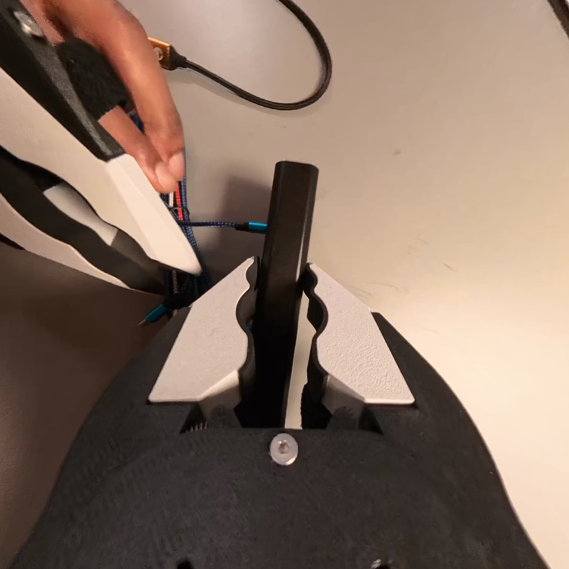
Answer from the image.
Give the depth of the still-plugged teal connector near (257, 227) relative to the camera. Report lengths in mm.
154 mm
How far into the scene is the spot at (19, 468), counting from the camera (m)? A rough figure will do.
0.17 m
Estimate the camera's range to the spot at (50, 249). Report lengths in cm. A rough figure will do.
12 cm
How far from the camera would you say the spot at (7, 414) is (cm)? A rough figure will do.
18 cm
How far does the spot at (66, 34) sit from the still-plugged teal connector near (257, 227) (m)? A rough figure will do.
0.11 m
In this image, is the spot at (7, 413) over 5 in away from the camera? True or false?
true
